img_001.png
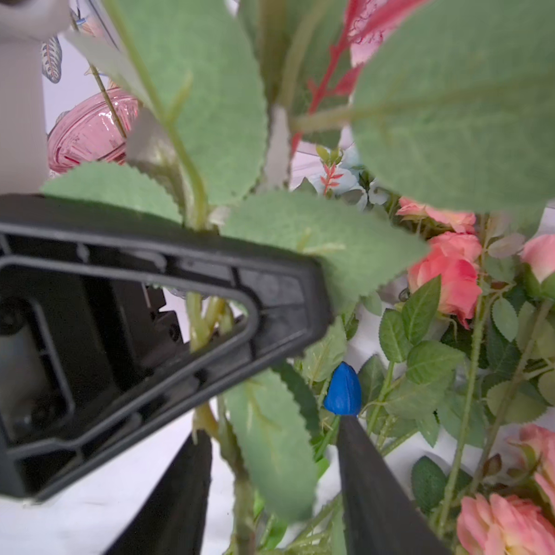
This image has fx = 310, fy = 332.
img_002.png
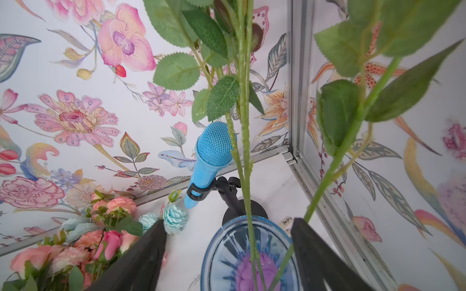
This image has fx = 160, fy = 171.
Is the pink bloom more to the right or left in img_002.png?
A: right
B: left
B: left
